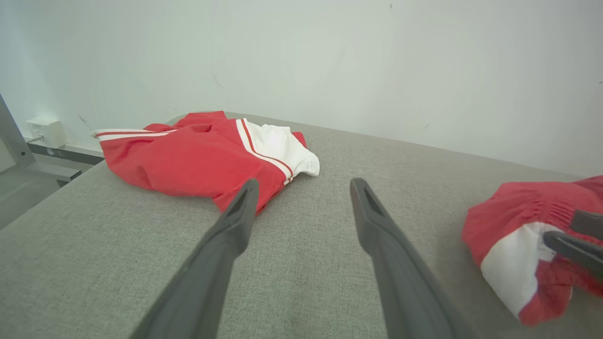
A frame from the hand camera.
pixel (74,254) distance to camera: 0.18 meters
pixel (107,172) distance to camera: 0.27 meters
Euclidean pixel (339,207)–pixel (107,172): 0.29 meters
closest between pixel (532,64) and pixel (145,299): Pixel (145,299)
